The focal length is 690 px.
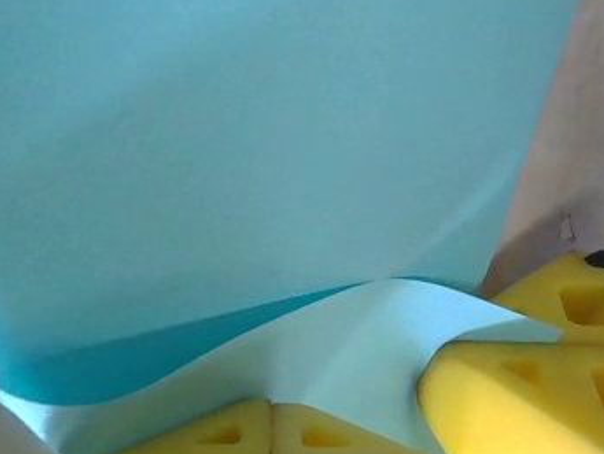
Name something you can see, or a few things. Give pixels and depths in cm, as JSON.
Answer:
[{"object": "sheet", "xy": [277, 42], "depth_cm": 7.3}]

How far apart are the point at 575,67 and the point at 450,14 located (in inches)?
1.97

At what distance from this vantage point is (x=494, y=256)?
13.6 cm

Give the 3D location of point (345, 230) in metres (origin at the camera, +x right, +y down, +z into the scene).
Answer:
(0.006, 0.000, 0.094)

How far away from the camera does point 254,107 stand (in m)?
0.074

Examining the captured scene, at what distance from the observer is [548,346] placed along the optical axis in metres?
0.116

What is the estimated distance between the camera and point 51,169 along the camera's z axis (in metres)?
0.059

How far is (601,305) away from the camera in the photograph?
0.420 feet

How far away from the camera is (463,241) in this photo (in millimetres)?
120

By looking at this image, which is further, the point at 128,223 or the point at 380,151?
the point at 380,151

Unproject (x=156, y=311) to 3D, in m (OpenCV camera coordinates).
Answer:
(-0.016, 0.009, 0.074)

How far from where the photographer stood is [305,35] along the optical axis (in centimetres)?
7.6

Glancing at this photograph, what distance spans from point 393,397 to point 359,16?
66mm

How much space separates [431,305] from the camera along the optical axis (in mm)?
113

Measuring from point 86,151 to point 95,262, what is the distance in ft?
0.037

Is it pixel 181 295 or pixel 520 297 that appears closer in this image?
pixel 181 295

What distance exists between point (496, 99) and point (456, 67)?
15 mm

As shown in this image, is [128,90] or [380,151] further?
[380,151]
